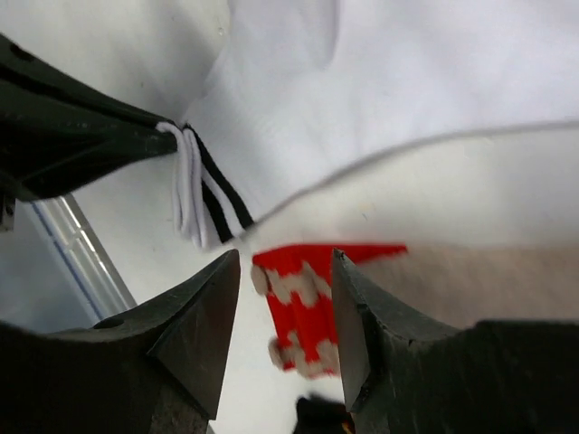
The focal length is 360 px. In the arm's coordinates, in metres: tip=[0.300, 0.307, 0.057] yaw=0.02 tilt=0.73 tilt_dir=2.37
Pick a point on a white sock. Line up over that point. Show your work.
White sock: pixel (320, 86)
Spot straight below the gripper: (333, 224)
Error right in the picture ≈ -0.007 m
Error up in the picture ≈ 0.067 m
Picture right, in the arm's axes = (cos(yaw), sin(yaw)) = (cos(0.02), sin(0.02)) = (1.000, 0.020)
Picture up, in the arm's axes = (-sin(yaw), cos(yaw)) = (-0.020, 1.000)
Move = error right × picture right + error up × picture up = -0.007 × (1.000, 0.020) + 0.067 × (-0.020, 1.000) = (-0.008, 0.067) m
New position = tip + move = (0.300, 0.307) + (-0.008, 0.067) = (0.292, 0.374) m
Distance to move = √((-0.008)² + 0.067²) = 0.067 m
Already lined up (within 0.02 m)? 0.067 ≥ 0.02, so no
